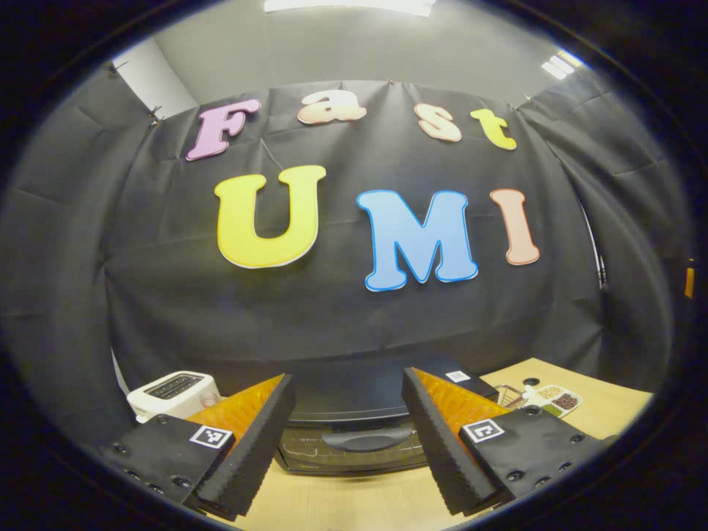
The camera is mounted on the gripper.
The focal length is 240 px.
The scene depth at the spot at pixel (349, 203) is 65.8 cm.
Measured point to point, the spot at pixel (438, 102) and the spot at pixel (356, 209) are 78.7 cm apart.
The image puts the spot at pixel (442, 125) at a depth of 76.0 cm.
